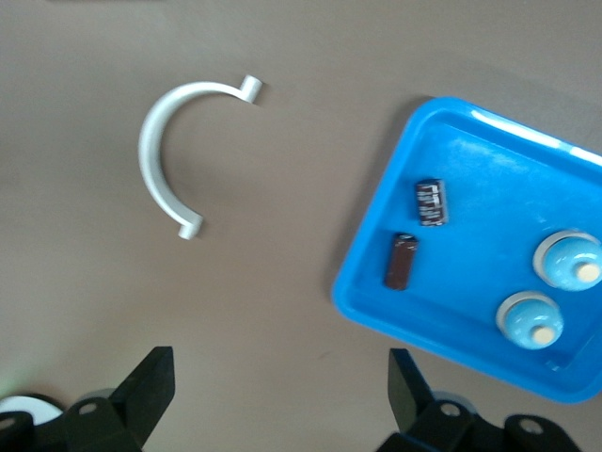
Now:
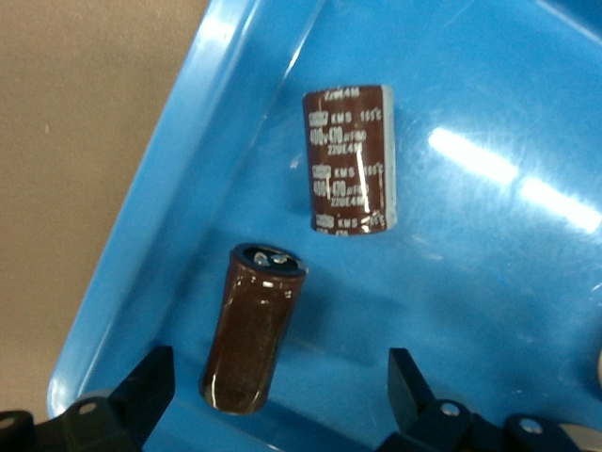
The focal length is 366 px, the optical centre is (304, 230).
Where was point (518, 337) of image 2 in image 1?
[500, 257]
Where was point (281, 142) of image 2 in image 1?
[405, 197]
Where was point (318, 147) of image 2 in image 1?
[421, 201]
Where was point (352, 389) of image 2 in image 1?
[437, 284]
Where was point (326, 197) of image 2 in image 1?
[425, 216]
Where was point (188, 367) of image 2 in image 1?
[372, 281]
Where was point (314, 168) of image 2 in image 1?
[420, 207]
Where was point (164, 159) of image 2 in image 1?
[376, 210]
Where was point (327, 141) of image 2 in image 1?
[424, 199]
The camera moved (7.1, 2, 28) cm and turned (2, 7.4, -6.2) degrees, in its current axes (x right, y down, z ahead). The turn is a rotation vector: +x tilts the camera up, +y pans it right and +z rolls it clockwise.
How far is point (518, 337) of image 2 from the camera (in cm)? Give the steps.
Same point in image 1: (500, 257)
Lens distortion: small
Corrected for the turn = (500, 257) rotated by (-2, -7.4, 6.2) degrees = (439, 285)
Disparity in x = 439 - 518 = -79 px
Pixels from centre = 439 - 304 = 135 px
Depth = (focal length * move right - pixels from centre * move ahead) / disparity = (366 * 7.1 - 135 * 28) / (-79) = (2598.6 - 3780) / (-79) = -1181.4 / (-79) = 15.0 cm
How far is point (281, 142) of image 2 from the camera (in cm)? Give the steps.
Same point in image 1: (405, 197)
Lens distortion: small
Corrected for the turn = (405, 197) rotated by (-2, -7.4, 6.2) degrees = (358, 219)
Disparity in x = 358 - 281 = 77 px
Pixels from centre = 358 - 304 = 54 px
Depth = (focal length * move right - pixels from centre * move ahead) / disparity = (366 * 7.1 - 54 * 28) / 77 = (2598.6 - 1512) / 77 = 1086.6 / 77 = 14.1 cm
